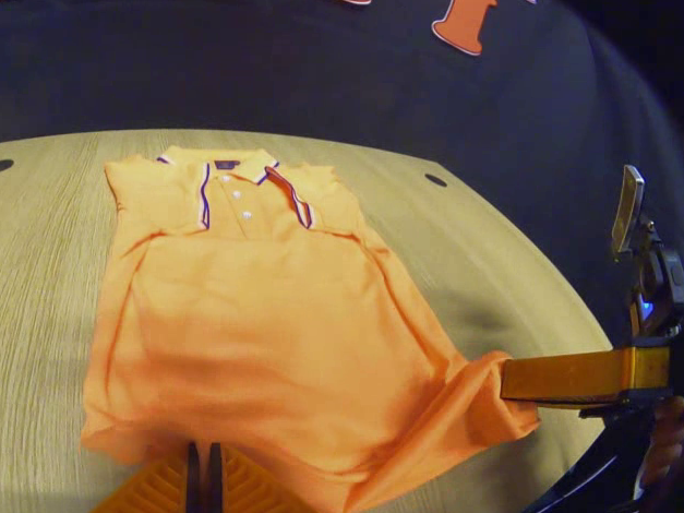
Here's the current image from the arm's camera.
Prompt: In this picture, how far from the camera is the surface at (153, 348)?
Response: about 19.9 cm

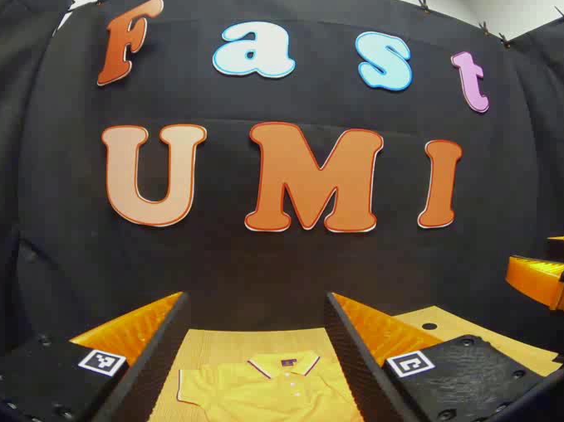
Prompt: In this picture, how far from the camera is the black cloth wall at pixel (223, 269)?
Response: about 73.0 cm

